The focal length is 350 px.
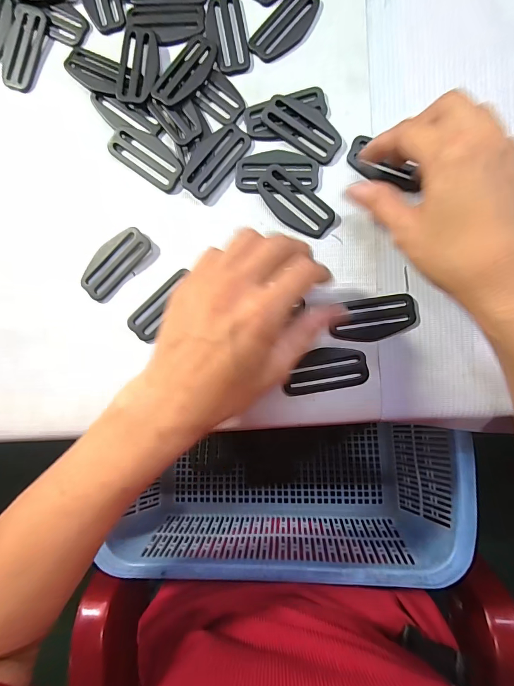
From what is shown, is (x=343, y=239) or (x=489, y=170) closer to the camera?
(x=489, y=170)

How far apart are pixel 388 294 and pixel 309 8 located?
0.220m

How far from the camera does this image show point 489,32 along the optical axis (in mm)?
248

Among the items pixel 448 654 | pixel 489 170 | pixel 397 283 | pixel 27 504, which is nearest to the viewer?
pixel 489 170

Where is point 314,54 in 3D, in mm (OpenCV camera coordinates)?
(42, -214, 260)

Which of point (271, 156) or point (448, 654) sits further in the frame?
point (448, 654)

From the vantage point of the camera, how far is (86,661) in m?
0.378

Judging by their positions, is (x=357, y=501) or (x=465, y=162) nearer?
(x=465, y=162)

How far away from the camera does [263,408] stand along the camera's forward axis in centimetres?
24.7

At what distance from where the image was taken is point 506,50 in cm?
24.7

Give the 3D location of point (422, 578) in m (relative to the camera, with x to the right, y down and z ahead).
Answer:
(0.142, 0.202, 0.301)

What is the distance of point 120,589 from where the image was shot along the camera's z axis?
408 mm

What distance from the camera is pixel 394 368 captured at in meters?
0.246

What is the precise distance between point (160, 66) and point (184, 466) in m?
0.396

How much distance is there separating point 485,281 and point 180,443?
6.66 inches

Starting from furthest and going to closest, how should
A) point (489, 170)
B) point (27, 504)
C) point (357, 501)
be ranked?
point (357, 501), point (27, 504), point (489, 170)

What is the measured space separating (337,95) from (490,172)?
0.146 m

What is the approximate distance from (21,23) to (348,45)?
0.825 feet

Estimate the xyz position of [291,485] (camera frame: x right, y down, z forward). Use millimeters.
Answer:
(41, 170, 419)

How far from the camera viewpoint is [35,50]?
0.274 metres

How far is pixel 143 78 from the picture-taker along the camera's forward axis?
0.852ft

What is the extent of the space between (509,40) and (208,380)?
0.316m

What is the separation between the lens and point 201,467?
428mm
